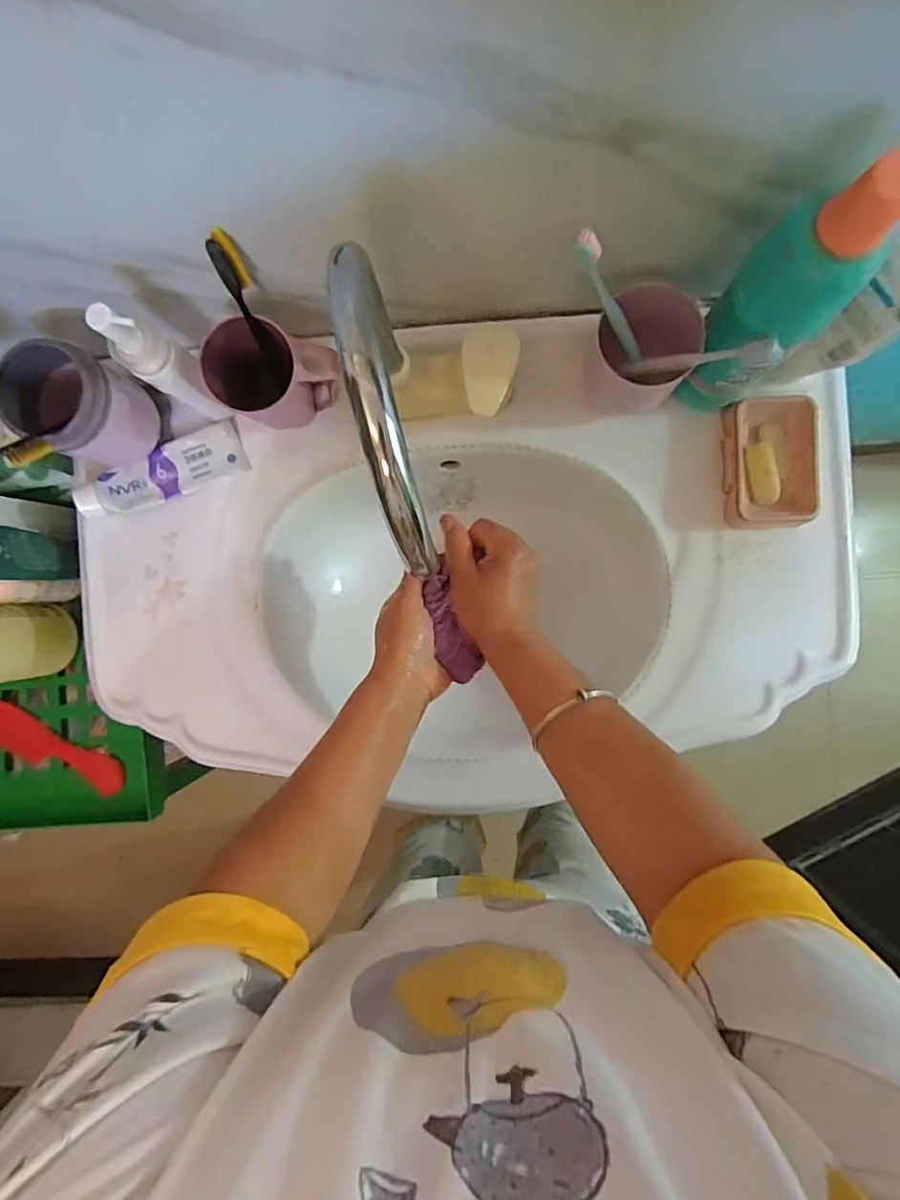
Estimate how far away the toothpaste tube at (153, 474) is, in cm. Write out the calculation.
Edge pixels: (76, 509), (242, 441)
Actual span ≈ 18.1 cm
Span in pixels = √((242 − 76)² + (509 − 441)²) = 179 px
Focal length ≈ 540 px
Distance = focal length × actual span ÷ span in pixels = 540 × 18.1 ÷ 179 = 54.6 cm
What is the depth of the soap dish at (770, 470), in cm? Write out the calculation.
Edge pixels: (771, 397), (770, 527)
Actual span ≈ 12.3 cm
Span in pixels = √((771 − 770)² + (527 − 397)²) = 130 px
Distance = focal length × actual span ÷ span in pixels = 540 × 12.3 ÷ 130 = 51.1 cm
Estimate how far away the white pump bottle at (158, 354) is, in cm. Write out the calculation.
Edge pixels: (86, 323), (230, 411)
Actual span ≈ 14.1 cm
Span in pixels = √((230 − 86)² + (411 − 323)²) = 169 px
Distance = focal length × actual span ÷ span in pixels = 540 × 14.1 ÷ 169 = 45.1 cm
